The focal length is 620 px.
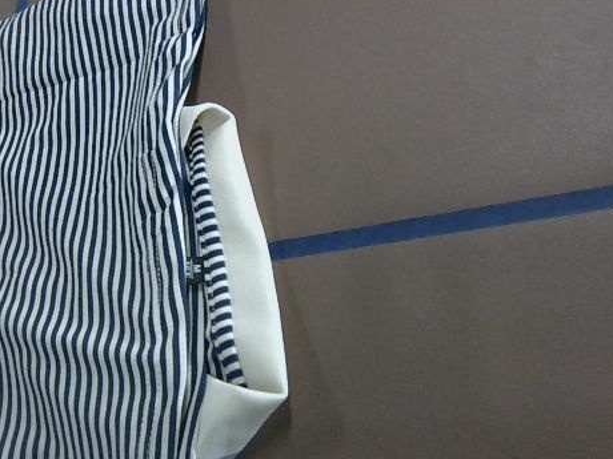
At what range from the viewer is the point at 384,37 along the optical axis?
0.323 meters

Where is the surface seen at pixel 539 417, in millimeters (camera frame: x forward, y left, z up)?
(230, -85, -69)

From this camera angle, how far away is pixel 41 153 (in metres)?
0.373

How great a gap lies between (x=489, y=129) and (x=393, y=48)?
71 millimetres

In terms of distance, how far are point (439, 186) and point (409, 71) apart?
0.223 ft

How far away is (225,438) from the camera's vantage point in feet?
0.824

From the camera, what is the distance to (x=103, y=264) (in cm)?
32.0

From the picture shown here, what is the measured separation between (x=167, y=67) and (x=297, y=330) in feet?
0.586

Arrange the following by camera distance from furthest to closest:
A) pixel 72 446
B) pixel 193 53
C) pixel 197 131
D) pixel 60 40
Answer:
pixel 60 40 → pixel 193 53 → pixel 197 131 → pixel 72 446

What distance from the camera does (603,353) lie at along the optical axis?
231 millimetres

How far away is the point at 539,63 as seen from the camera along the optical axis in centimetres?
28.7

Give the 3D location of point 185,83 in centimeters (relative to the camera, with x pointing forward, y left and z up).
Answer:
(34.6, 6.8, 8.3)

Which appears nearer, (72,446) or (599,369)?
(599,369)

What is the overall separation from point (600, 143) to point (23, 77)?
0.345 meters

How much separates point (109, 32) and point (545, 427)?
1.085ft

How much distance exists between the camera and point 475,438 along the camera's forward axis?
9.20 inches

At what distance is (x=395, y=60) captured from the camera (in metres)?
0.315

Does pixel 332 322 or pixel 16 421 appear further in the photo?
pixel 16 421

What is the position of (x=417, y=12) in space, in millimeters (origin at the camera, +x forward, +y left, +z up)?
(322, -58, 114)

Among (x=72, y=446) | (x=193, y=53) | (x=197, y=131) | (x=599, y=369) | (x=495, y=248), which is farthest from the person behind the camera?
(x=193, y=53)

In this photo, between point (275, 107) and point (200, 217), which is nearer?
point (200, 217)

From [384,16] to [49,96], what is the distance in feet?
0.713

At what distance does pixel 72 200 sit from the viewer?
34.6 cm
